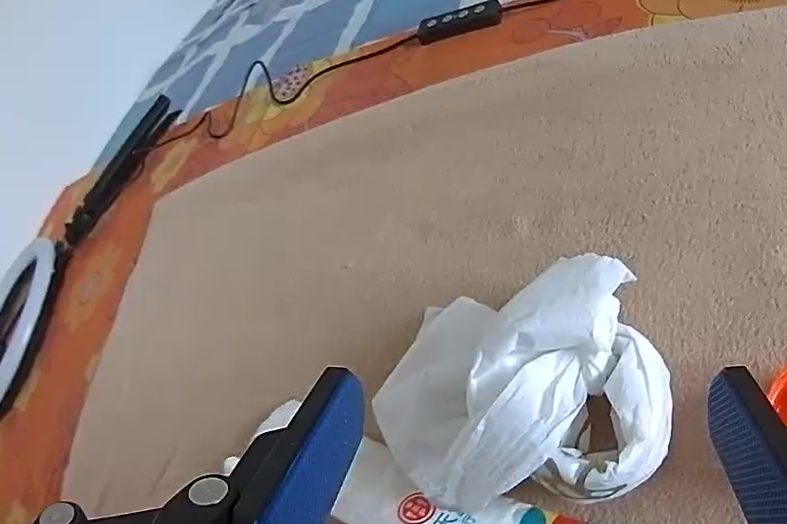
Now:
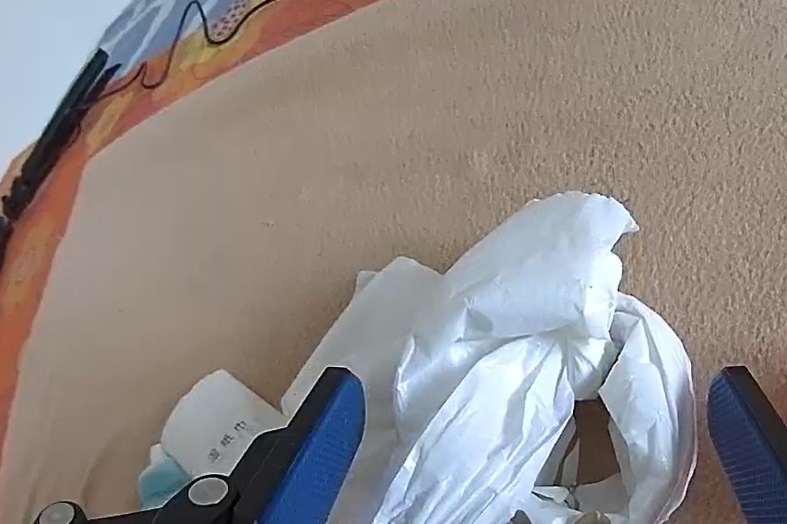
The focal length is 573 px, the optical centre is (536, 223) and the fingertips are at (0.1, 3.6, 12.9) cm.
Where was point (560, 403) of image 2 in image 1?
[577, 394]
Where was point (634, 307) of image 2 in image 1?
[628, 332]
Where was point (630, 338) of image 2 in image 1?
[624, 352]
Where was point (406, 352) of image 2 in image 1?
[476, 360]
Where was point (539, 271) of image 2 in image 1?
[565, 308]
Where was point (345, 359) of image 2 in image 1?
[419, 371]
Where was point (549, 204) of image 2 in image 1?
[573, 263]
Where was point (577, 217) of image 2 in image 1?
[591, 272]
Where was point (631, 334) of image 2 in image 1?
[625, 350]
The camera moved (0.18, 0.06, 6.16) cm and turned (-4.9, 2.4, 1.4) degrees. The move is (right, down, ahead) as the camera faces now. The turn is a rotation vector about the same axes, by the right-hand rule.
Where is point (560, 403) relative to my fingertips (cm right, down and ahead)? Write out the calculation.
Same point in image 1: (577, 394)
Lens distortion: small
Corrected for the turn = (577, 394) rotated by (4.9, -2.4, -1.4) degrees = (556, 341)
Parallax in y = 341 - 403 = -62 px
Pixels from centre = 341 - 223 = 118 px
Depth = (focal length × move down - pixels from centre × move ahead) / parallax = (573 × 0.06 - 118 × 6.16) / (-62) = (34.38 - 726.88) / (-62) = -692.5 / (-62) = 11.2 cm
Right of the camera ≈ 0.5 cm
Down from the camera ≈ 3.7 cm
From the fingertips = (right, down, depth) - fingertips = (0.5, 3.7, 11.2) - (0.1, 3.6, 12.9) = (0.4, 0.1, -1.7) cm
Would closing now pinch that exact spot? yes
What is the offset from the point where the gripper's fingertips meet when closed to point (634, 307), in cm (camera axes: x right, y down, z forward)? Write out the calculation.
Same point in image 1: (628, 332)
Lens distortion: too large to triangulate
Estimated depth ≈ 11.7 cm
Right of the camera = (x - centre x) × depth / focal length = (634 - 536) × 11.7 / 573 = 2.0 cm
Down from the camera = (y - centre y) × depth / focal length = (307 - 223) × 11.7 / 573 = 1.7 cm
From the fingertips = (right, down, depth) - fingertips = (2.0, 1.7, 11.7) - (0.1, 3.6, 12.9) = (1.9, -1.9, -1.2) cm
Would closing now pinch that exact spot? no
